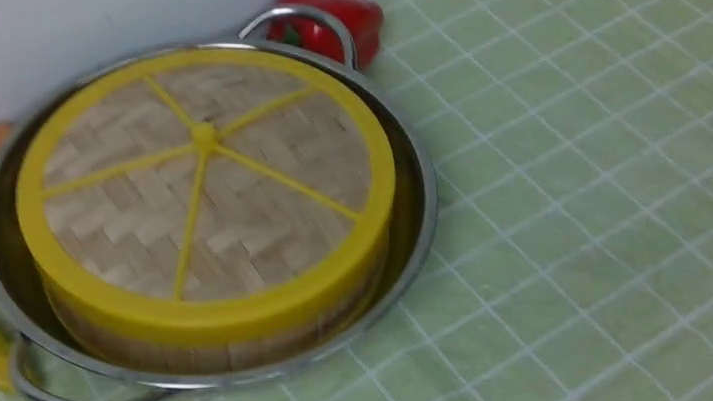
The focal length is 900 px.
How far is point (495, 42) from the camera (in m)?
0.709
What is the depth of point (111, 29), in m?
0.600
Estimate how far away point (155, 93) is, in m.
0.519
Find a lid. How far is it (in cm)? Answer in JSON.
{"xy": [205, 186], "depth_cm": 47.3}
